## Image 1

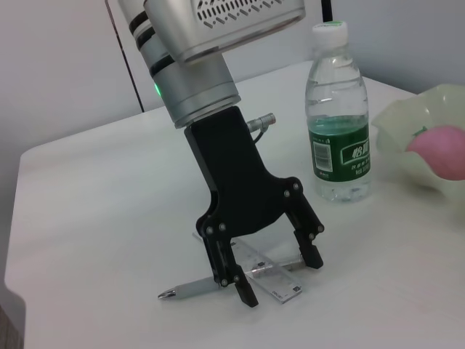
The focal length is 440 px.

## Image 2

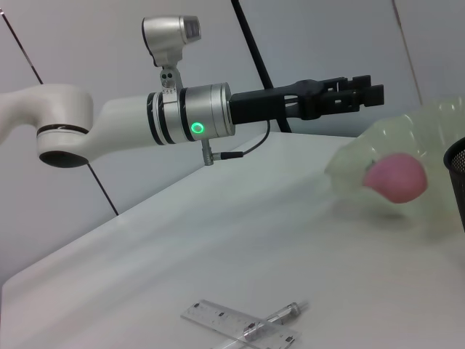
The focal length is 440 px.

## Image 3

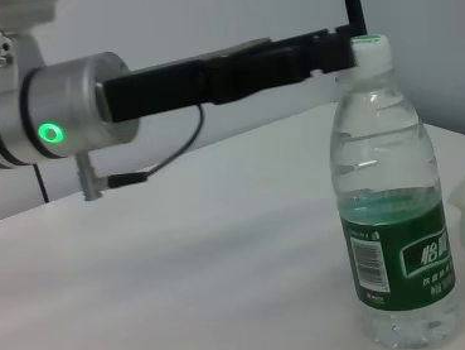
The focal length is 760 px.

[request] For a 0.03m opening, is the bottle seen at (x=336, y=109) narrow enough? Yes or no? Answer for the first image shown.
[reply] No.
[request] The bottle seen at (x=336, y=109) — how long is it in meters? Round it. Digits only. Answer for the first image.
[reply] 0.18
